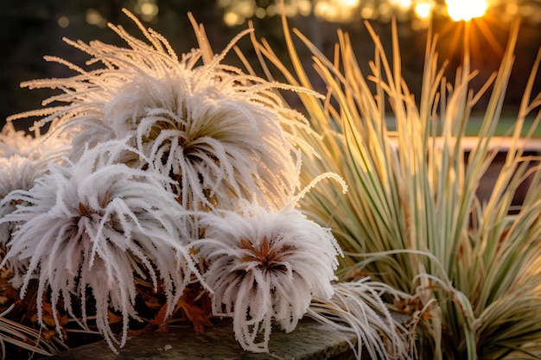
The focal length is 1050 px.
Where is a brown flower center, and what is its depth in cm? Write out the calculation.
Location: (266, 255)
Edge pixels: (242, 247), (283, 259)
Span in pixels = sqrt((283 - 242)^2 + (259 - 247)^2) = 43 px
Actual span ≈ 3.1 cm
Distance = focal length * actual span / span in pixels = 1050 * 3.1 / 43 = 75.7 cm
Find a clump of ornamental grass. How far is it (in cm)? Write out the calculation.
Location: (180, 117)
Edge pixels: (45, 58), (294, 161)
Span in pixels = sqrt((294 - 45)^2 + (161 - 58)^2) = 269 px
Actual span ≈ 21.3 cm
Distance = focal length * actual span / span in pixels = 1050 * 21.3 / 269 = 83.1 cm
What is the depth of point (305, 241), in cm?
77.4
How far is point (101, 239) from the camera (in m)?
0.726
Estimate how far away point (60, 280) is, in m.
0.737
